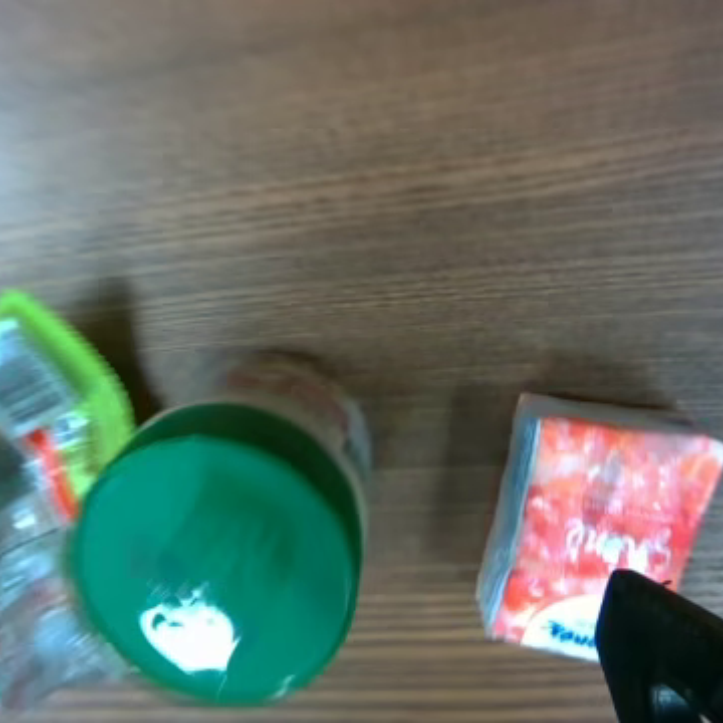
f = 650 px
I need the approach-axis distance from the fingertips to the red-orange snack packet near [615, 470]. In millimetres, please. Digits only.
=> 78
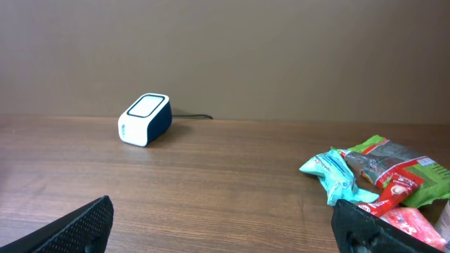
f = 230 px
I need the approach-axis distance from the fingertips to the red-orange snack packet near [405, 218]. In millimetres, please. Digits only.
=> 135
